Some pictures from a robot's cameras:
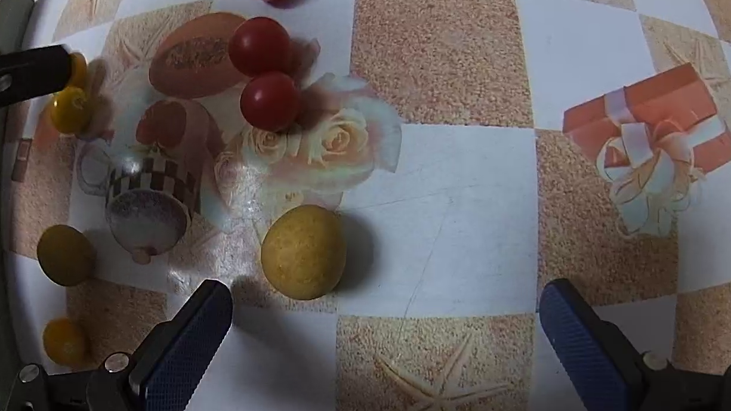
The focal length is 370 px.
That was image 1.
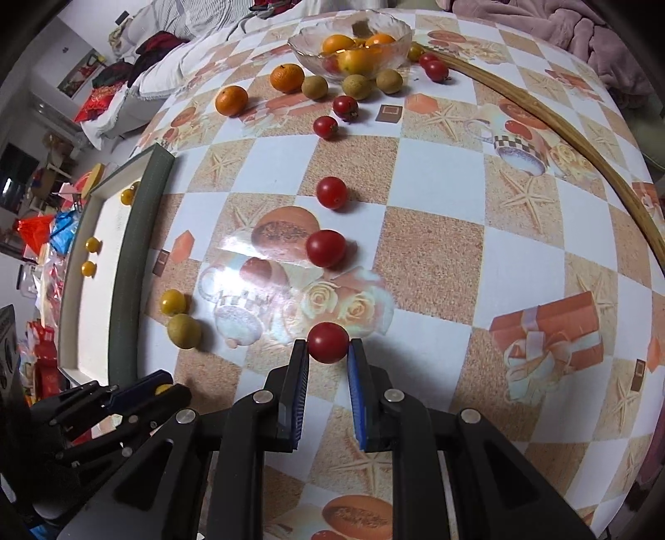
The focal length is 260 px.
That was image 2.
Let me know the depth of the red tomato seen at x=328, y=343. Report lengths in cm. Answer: 11.5 cm
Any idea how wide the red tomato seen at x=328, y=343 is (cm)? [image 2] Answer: 2.0 cm
